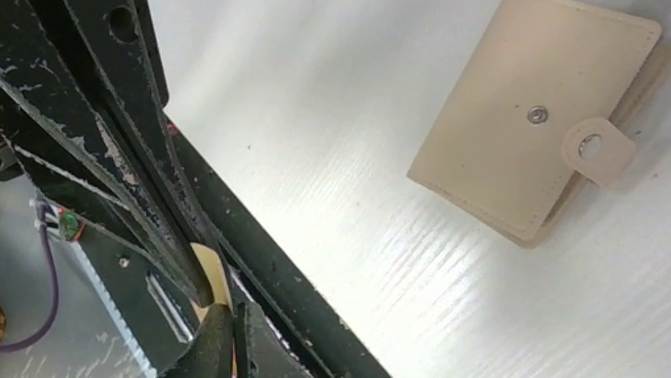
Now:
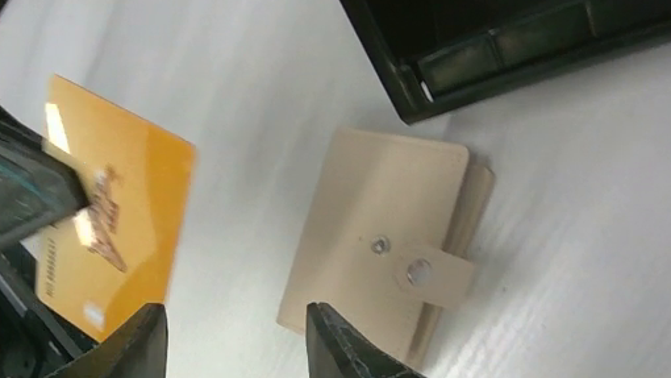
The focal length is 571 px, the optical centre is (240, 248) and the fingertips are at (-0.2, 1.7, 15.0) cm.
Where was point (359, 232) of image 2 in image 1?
[516, 99]
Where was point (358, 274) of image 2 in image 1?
[507, 141]
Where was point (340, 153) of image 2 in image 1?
[510, 14]
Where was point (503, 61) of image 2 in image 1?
out of view
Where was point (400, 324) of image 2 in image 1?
[545, 192]
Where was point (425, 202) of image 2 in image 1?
[599, 76]
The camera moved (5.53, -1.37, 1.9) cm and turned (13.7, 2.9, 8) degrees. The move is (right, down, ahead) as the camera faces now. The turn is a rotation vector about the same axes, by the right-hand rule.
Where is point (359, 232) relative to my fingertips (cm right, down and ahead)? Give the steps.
In image 1: (516, 99)
Lens distortion: small
Corrected for the turn = (516, 99) rotated by (-13.7, -2.9, -8) degrees = (459, 208)
Parallax in x = 459 − 359 = 100 px
Pixels from centre = 459 − 240 = 219 px
Depth = (focal length × move right − pixels from centre × move ahead) / parallax = (571 × 5.53 − 219 × 1.9) / 100 = (3157.63 − 416.1) / 100 = 2741.53 / 100 = 27.4 cm
Right of the camera = (x − centre x) × depth / focal length = (359 − 240) × 27.4 / 571 = 5.7 cm
Down from the camera = (y − centre y) × depth / focal length = (232 − 248) × 27.4 / 571 = -0.8 cm
From the fingertips = (right, down, depth) − fingertips = (5.7, -0.8, 27.4) − (-0.2, 1.7, 15.0) = (5.9, -2.5, 12.4) cm
Between the fingers? no
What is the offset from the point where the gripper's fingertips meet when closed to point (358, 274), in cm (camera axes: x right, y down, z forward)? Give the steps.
In image 1: (507, 141)
Lens distortion: small
Corrected for the turn = (507, 141) rotated by (-13.7, -2.9, -8) degrees = (460, 247)
Parallax in x = 460 − 358 = 102 px
Pixels from centre = 460 − 240 = 220 px
Depth = (focal length × move right − pixels from centre × move ahead) / parallax = (571 × 5.53 − 220 × 1.9) / 102 = (3157.63 − 418) / 102 = 2739.63 / 102 = 26.9 cm
Right of the camera = (x − centre x) × depth / focal length = (358 − 240) × 26.9 / 571 = 5.6 cm
Down from the camera = (y − centre y) × depth / focal length = (274 − 248) × 26.9 / 571 = 1.2 cm
From the fingertips = (right, down, depth) − fingertips = (5.6, 1.2, 26.9) − (-0.2, 1.7, 15.0) = (5.8, -0.5, 11.9) cm
Between the fingers? no
